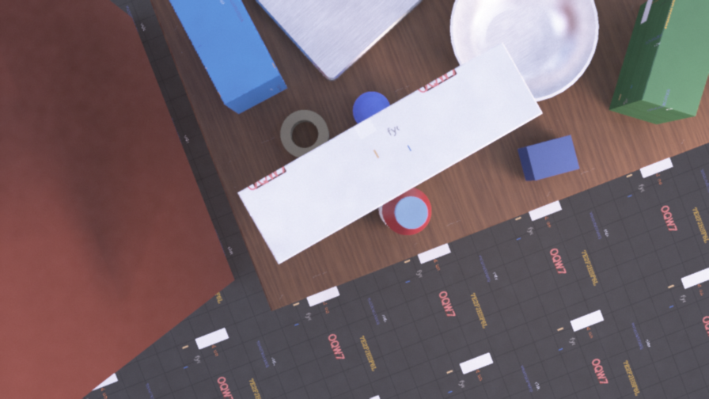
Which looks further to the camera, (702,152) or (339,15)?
(702,152)

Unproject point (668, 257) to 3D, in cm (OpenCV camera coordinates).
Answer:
(81.8, 15.2, 151.1)

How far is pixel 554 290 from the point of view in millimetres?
1511

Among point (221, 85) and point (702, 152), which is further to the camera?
point (702, 152)

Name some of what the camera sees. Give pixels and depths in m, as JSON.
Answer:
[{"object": "block", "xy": [548, 158], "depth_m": 0.646}, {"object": "bowl", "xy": [530, 38], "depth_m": 0.675}, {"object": "bottle", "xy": [407, 212], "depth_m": 0.537}, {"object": "ball", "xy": [369, 105], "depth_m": 0.637}]

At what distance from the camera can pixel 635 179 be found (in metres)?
1.51

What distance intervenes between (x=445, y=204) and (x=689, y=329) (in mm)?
1182

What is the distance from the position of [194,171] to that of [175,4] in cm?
93.9

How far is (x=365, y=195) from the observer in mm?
375

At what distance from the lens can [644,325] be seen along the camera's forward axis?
4.966 ft

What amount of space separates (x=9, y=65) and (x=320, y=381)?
41.51 inches

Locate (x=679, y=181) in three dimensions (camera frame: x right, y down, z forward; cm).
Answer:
(84.5, -4.6, 150.8)

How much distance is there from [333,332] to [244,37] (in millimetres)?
1046

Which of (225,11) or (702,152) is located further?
(702,152)

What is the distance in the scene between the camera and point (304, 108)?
67.9 centimetres

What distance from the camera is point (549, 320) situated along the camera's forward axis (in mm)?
1512

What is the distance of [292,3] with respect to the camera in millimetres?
665

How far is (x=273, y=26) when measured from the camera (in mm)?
677
